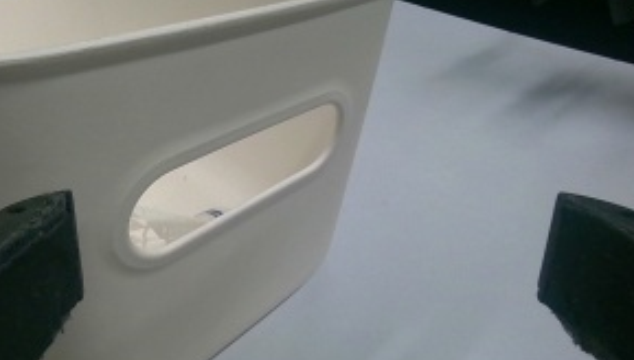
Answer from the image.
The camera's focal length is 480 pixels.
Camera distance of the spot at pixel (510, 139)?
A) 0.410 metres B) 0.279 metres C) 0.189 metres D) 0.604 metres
A
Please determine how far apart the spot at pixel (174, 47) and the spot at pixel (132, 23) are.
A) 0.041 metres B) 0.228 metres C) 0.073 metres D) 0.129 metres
B
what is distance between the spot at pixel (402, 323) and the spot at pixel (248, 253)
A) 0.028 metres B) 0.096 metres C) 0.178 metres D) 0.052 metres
B
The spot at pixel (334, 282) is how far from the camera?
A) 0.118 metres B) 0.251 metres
B
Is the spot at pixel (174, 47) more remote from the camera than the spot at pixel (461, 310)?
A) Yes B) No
B
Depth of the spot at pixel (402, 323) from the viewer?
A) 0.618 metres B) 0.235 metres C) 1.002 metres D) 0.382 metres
B
